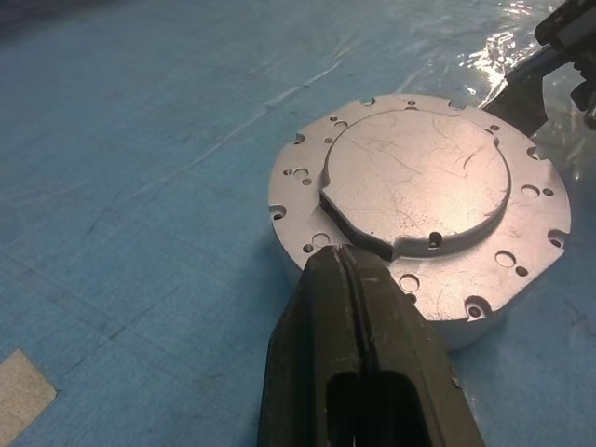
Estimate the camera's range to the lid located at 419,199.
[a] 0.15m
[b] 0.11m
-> b
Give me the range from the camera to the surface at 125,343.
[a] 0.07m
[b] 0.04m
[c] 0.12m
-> c
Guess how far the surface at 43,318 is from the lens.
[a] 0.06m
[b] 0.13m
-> b
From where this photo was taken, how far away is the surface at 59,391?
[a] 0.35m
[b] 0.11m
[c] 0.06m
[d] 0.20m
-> b
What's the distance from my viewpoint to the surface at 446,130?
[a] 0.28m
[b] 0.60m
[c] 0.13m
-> c
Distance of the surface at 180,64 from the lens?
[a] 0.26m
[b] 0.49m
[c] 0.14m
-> a
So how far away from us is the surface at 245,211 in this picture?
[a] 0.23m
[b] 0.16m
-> b
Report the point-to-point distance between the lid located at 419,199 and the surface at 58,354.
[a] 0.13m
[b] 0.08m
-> a
